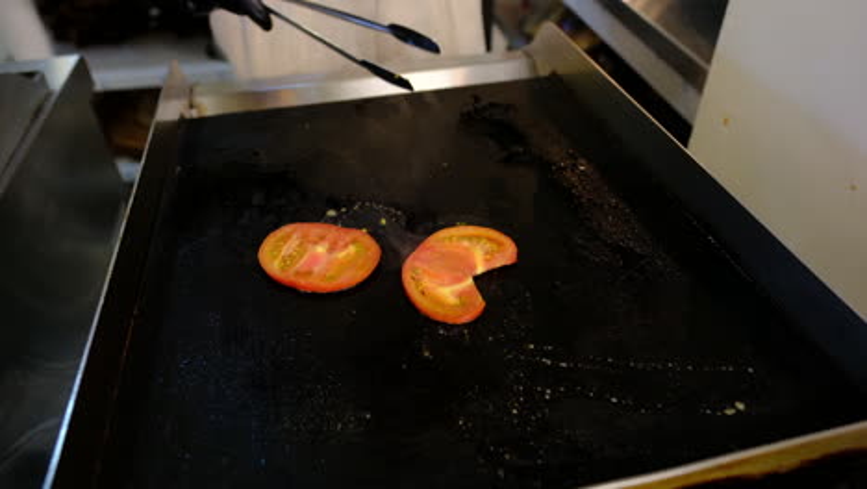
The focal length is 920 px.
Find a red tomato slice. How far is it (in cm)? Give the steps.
Pixel: (319, 256)
Endpoints: (260, 254), (378, 258)
Apparent size = √((378 − 260)² + (258 − 254)²) = 118 px
Actual size ≈ 7.6 cm
Distance = focal length × actual size ÷ apparent size = 920 × 7.6 ÷ 118 = 59.3 cm
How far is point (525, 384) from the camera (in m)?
0.524
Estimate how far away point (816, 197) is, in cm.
60.9
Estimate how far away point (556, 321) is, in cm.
55.8
